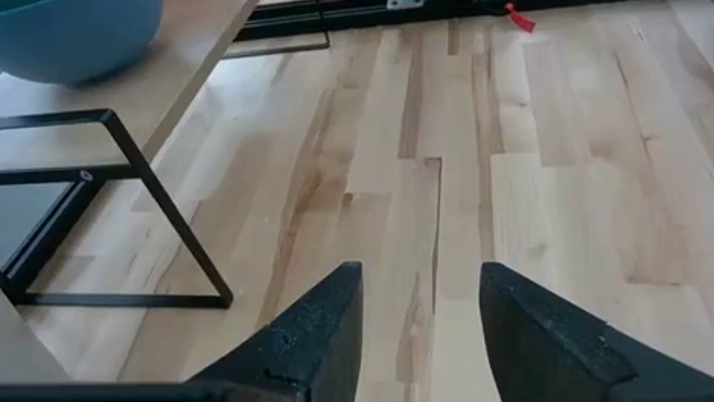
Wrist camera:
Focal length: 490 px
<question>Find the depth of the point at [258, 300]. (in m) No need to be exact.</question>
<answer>0.39</answer>
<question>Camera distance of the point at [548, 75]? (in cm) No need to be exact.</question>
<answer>52</answer>
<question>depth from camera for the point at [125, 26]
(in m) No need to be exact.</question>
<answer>0.33</answer>
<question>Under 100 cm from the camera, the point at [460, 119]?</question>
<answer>yes</answer>
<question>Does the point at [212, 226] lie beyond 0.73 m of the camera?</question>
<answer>no</answer>
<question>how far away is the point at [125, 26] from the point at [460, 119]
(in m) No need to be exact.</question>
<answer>0.31</answer>
